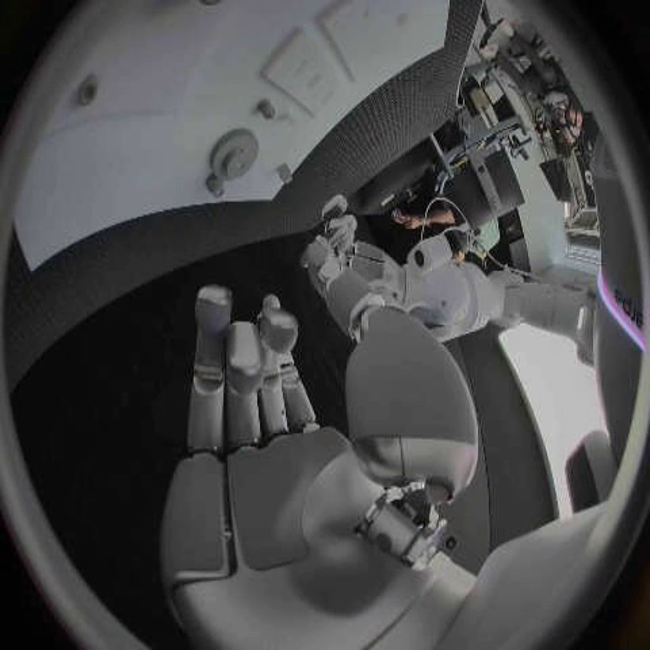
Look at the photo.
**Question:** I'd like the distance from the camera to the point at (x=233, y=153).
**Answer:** approx. 154 mm

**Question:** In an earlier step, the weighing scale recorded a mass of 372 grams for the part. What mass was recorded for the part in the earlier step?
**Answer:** 372 grams

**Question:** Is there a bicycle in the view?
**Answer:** No, there is no bicycle in the view.

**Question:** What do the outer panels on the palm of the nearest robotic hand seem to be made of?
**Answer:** Smooth grey plastic or rubber

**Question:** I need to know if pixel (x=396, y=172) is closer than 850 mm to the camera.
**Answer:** nope

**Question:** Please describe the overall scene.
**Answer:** A fisheye view shows a grey robotic hand in the foreground, with another robotic hand and arm beyond it. A pale surface with a few small round objects appears at the upper left, bordered by a dark textured edge. A cluttered indoor area with equipment is visible at the upper right.

